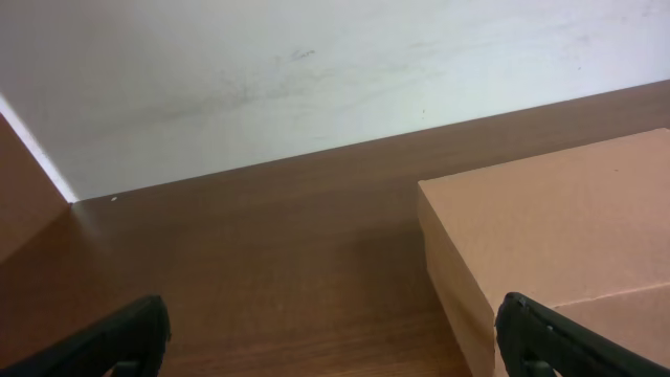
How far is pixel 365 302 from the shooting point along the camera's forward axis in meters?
0.309

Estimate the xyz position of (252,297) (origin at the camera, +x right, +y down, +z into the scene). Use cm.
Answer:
(-8.4, 10.9, 34.2)

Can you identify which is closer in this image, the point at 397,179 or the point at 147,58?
the point at 397,179

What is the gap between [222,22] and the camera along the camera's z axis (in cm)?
52.8

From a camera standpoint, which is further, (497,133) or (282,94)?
(282,94)

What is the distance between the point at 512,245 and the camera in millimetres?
206

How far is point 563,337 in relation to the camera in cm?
6.9

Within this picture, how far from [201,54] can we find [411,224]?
0.433 meters

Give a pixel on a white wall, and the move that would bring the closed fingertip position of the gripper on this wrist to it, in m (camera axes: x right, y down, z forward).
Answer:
(313, 72), offset (-0.037, -0.229, 0.472)

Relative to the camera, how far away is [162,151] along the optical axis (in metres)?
0.634

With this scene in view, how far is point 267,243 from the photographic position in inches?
16.32

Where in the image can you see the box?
(566, 230)

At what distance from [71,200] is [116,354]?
0.774m

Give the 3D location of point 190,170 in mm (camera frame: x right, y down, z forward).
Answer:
(-283, -37, 655)

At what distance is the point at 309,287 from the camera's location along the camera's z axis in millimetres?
338

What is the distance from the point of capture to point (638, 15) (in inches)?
20.84

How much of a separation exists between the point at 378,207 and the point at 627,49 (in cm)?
51.2

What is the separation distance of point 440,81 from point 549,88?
19.3 centimetres

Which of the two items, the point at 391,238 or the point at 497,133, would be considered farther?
the point at 497,133
